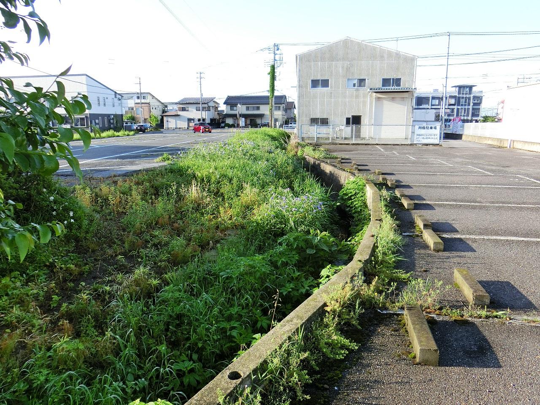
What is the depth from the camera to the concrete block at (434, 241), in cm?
496.9
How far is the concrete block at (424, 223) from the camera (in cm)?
567.6
